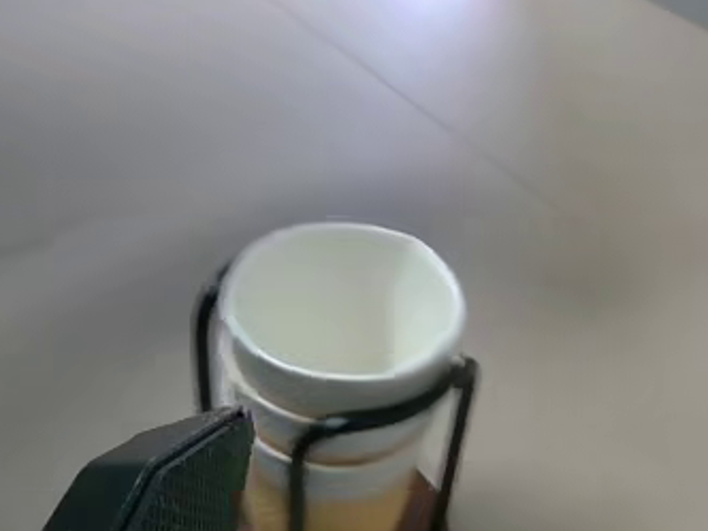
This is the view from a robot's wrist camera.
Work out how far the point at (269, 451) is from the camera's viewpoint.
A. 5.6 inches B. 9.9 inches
B
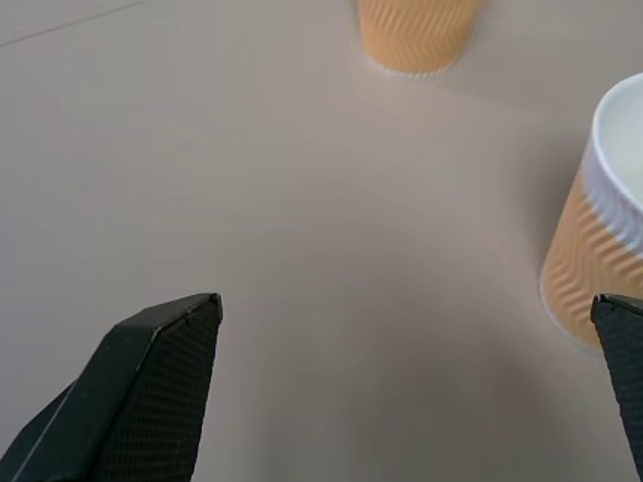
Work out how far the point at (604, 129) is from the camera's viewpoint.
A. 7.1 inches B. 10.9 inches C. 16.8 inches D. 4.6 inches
A
